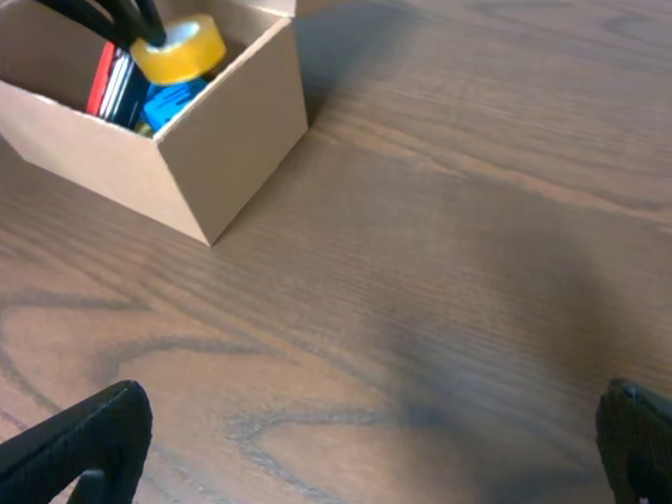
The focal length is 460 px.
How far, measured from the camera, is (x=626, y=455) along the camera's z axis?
3.22 inches

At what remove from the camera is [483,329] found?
278mm

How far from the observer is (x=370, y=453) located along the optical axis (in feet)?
0.807

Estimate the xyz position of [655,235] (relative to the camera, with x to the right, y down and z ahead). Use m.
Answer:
(0.226, -0.012, 0.305)

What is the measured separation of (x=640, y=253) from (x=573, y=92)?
0.565ft

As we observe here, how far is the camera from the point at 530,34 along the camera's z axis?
0.444 m

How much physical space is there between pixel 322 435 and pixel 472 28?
414 millimetres

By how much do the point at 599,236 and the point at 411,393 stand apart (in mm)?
175

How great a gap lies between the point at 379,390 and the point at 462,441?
0.053m

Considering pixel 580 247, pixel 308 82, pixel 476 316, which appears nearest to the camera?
pixel 476 316

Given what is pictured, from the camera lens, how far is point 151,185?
298 millimetres

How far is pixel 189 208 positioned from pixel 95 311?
0.305ft

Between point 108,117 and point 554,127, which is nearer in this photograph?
point 108,117

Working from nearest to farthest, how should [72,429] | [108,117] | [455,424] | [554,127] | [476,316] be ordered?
1. [72,429]
2. [455,424]
3. [476,316]
4. [108,117]
5. [554,127]

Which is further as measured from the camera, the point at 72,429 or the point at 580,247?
the point at 580,247

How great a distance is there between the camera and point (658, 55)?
41.4 cm

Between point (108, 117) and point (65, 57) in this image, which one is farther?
point (65, 57)

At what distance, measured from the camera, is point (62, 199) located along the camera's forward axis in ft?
1.195

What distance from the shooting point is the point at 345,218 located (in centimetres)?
33.4

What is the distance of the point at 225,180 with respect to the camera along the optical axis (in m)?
0.314

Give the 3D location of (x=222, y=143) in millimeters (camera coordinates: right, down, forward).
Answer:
(-71, -69, 296)

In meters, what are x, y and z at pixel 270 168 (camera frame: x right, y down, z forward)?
(-0.050, -0.064, 0.359)

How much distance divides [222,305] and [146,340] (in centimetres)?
5.0
